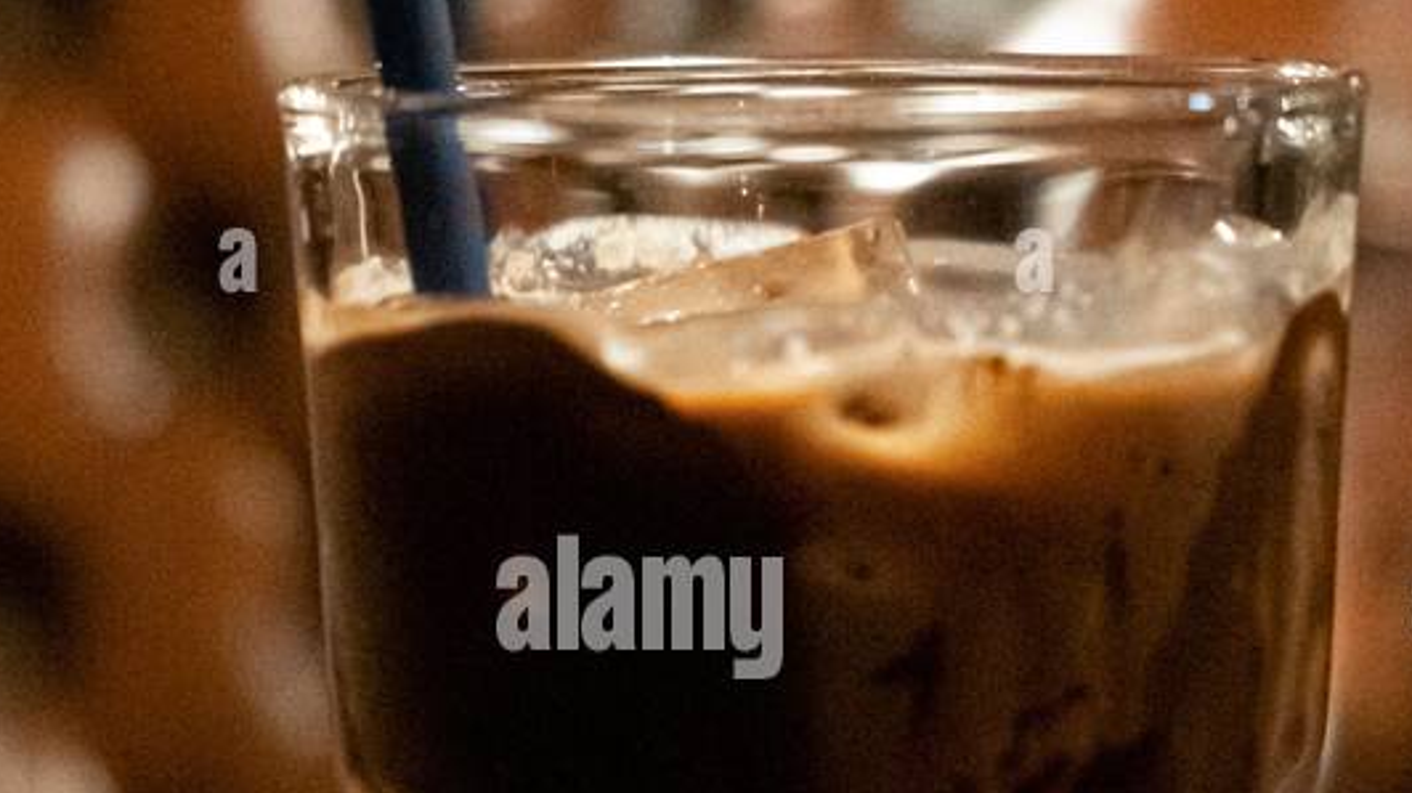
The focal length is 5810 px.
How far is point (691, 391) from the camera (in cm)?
44.6
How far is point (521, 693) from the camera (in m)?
0.459
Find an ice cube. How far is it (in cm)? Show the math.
Pixel: (760, 306)
Edge pixels: (590, 335), (917, 279)
Size in pixels = √((917 - 590)² + (335 - 279)²) = 332 px
Real size ≈ 2.5 cm
Distance from the camera = focal length × real size / size in pixels = 5810 × 2.5 / 332 = 43.8 cm
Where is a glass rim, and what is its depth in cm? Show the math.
Pixel: (834, 91)
Edge pixels: (282, 99), (1360, 86)
Size in pixels = √((1360 - 282)² + (99 - 86)²) = 1078 px
Real size ≈ 8.5 cm
Distance from the camera = focal length × real size / size in pixels = 5810 × 8.5 / 1078 = 45.8 cm
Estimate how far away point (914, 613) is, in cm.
44.6
